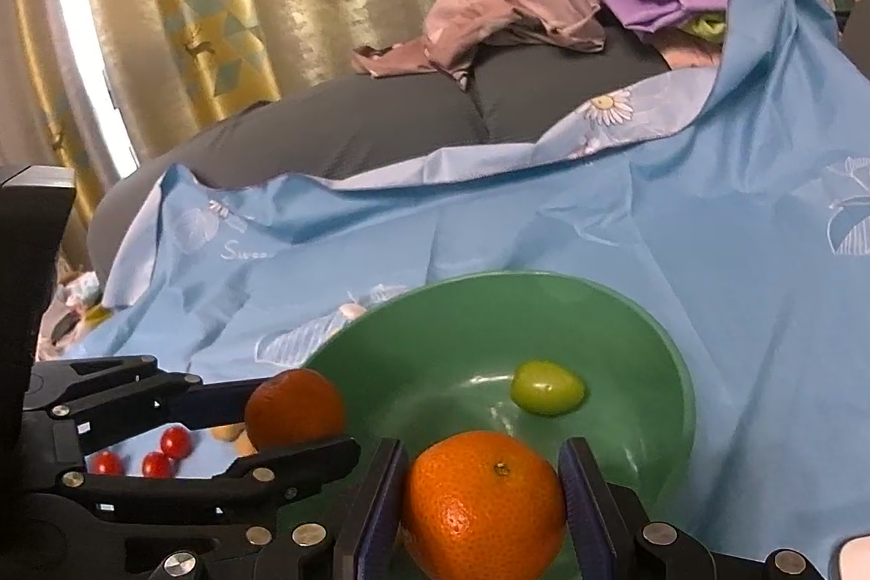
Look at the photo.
What depth does the camera see the red tomato at (176, 439) at? Reply in plain English. Answer: The red tomato at (176, 439) sits about 30.6 cm away.
How wide must the gripper open to fit around the green fruit at (546, 387)? Reply in plain English. Answer: About 3.2 cm.
